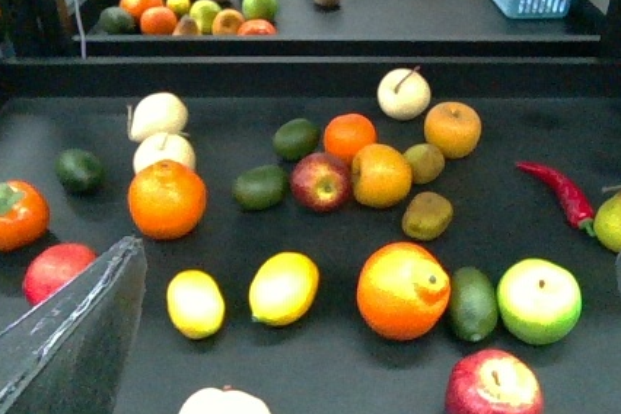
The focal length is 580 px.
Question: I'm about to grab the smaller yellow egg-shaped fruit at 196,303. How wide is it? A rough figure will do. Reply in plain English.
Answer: I'd put it at 6 cm.

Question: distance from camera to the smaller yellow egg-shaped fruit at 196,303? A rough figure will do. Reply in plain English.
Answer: Somewhere near 59 cm.

